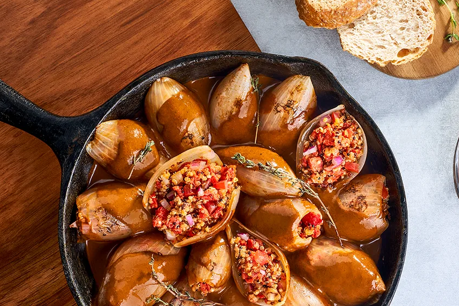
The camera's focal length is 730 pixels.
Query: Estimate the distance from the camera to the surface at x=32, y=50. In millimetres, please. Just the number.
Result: 549
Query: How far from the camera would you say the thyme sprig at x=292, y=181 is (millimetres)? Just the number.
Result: 483
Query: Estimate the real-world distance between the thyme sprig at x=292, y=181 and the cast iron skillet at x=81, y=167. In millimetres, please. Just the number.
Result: 140
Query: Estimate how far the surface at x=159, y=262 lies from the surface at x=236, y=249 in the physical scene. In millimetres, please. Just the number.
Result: 51
